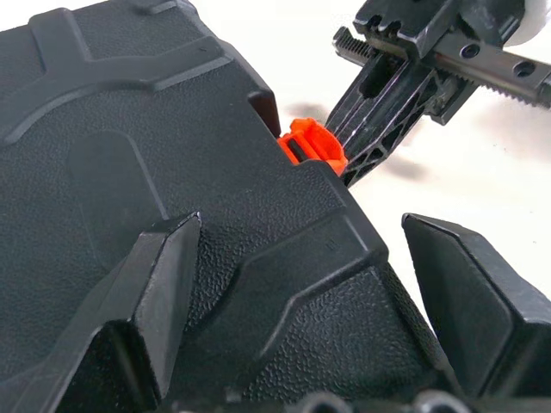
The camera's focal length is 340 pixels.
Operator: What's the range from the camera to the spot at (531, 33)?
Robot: About 13.2 centimetres.
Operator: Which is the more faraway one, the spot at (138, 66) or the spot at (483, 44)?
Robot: The spot at (138, 66).
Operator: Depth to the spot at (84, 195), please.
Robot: About 10.7 centimetres.
